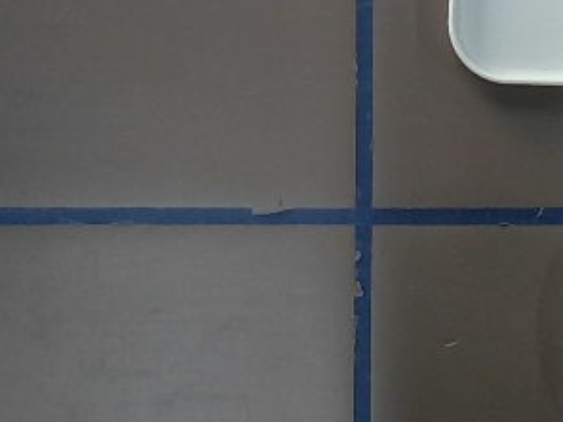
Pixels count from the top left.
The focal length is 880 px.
Operator: So is the spot at pixel <339, 132> further from the camera than 98 cm, would you say?
a) No b) Yes
Robot: a
Operator: So is the spot at pixel <128, 329> further from the camera than 40 cm, would you say?
a) Yes b) No
Robot: a
Operator: So is the spot at pixel <485, 352> further from the camera than 120 cm, would you say?
a) No b) Yes
Robot: a
Operator: So is the spot at pixel <151, 158> further from the camera than 23 cm, would you say?
a) Yes b) No
Robot: a
Operator: So is the spot at pixel <288, 172> further from the camera than 20 cm, would you say?
a) No b) Yes
Robot: b
Operator: So is the spot at pixel <331, 160> further from the camera than 23 cm, would you say?
a) Yes b) No
Robot: a
